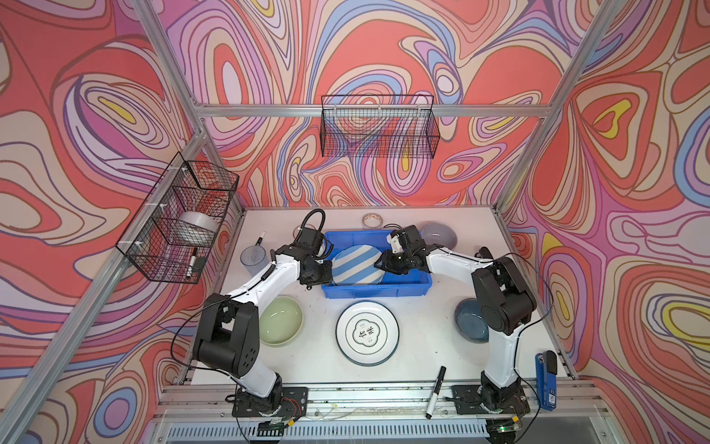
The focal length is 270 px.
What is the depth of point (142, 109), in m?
0.713
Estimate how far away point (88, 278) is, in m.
0.562
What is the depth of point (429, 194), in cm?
123.8
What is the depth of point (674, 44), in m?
0.581
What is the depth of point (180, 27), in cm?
75.5
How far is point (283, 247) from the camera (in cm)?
66.1
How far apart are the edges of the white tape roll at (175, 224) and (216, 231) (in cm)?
9.9
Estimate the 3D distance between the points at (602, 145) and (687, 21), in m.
0.272
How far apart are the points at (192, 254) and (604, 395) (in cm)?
120.2
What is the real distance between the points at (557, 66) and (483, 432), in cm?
109.5
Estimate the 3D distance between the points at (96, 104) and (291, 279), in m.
0.565
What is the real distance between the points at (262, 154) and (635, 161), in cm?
113.8
